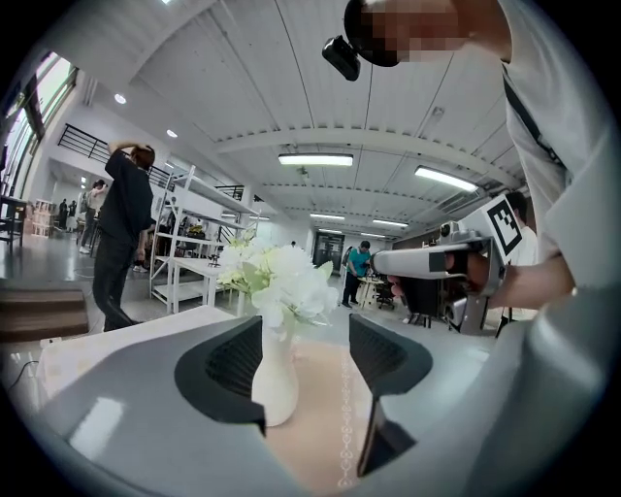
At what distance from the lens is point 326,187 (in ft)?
12.197

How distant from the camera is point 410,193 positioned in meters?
3.136

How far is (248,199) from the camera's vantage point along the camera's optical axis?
364.2cm

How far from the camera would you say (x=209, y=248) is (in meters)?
4.833

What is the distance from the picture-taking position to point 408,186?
287.5cm

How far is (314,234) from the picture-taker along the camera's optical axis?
17.448ft

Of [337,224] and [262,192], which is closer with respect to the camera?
[262,192]

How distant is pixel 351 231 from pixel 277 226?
258.6cm

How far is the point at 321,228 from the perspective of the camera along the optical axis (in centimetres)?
509.5

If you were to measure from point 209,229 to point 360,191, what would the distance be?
17.644 feet

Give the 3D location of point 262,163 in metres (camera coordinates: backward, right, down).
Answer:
(-2.973, -1.022, -1.863)

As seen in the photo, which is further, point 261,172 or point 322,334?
point 261,172

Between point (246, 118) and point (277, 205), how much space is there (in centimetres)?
317.7

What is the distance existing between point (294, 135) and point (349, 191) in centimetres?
221.4

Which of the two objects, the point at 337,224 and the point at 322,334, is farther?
the point at 337,224

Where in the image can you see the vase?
(274,381)

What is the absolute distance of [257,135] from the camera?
2.016 metres

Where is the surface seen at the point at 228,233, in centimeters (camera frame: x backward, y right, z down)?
(-632.3, -368.6, -59.3)
